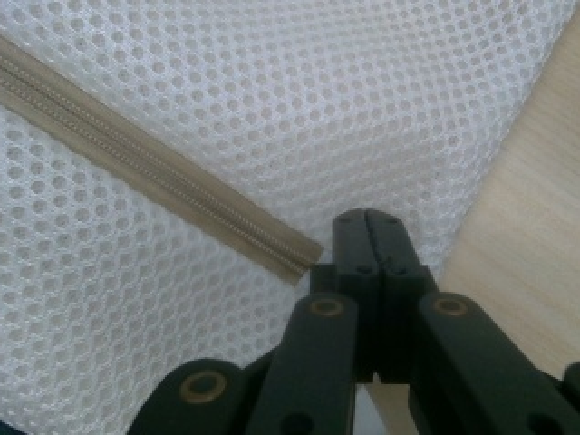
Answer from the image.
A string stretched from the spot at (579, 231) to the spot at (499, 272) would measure 3 cm.
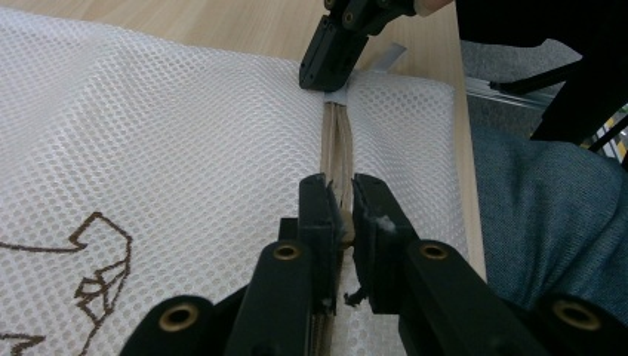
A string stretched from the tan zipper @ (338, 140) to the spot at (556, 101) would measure 37 cm.
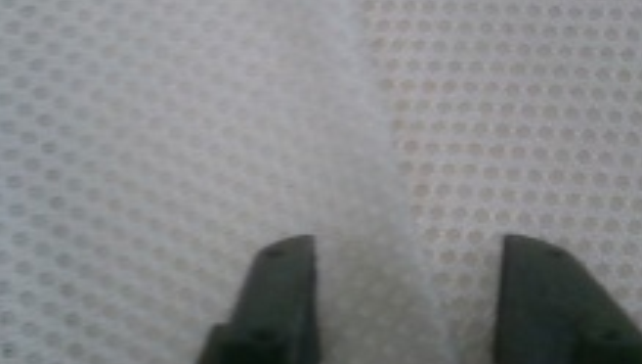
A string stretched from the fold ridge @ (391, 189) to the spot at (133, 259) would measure 5 cm.
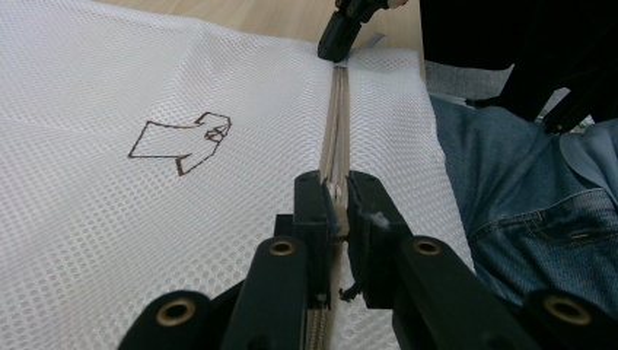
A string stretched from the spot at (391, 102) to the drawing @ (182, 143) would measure 16 cm.
